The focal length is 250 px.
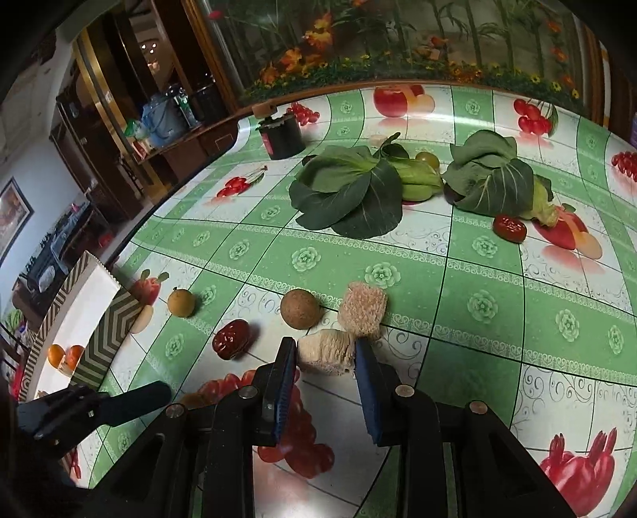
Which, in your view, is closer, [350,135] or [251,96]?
[350,135]

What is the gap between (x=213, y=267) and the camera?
0.21 meters

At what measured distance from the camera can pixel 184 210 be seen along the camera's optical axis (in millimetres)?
315

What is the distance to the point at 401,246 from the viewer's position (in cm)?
16.7

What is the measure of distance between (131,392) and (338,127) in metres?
0.41

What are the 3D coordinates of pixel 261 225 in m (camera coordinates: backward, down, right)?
(-0.226, -0.056, -0.056)

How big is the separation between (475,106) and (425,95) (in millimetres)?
72

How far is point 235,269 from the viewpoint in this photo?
7.78 inches

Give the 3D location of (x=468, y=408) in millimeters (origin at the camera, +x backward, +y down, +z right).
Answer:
(-64, 42, 50)

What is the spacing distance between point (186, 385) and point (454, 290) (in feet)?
0.62

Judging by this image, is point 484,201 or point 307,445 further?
point 484,201

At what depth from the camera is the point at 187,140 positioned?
3.514 feet

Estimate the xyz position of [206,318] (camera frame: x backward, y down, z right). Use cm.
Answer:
(-17.3, 2.7, -8.7)

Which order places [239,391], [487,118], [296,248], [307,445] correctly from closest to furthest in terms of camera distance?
[239,391] < [307,445] < [296,248] < [487,118]

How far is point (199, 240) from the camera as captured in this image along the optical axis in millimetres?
244

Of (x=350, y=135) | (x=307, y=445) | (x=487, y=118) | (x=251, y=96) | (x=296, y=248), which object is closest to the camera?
(x=307, y=445)

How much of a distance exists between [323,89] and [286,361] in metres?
1.12

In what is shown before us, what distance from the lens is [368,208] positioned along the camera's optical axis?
188mm

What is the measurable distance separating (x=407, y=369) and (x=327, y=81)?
46.04 inches

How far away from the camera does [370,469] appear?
3.54 inches

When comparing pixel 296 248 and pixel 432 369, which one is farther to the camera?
pixel 296 248

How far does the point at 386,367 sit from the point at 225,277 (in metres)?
0.15

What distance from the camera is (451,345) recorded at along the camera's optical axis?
116mm
